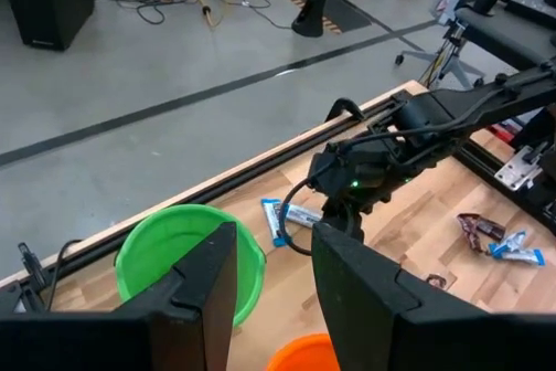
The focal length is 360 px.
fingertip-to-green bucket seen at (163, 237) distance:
38 cm
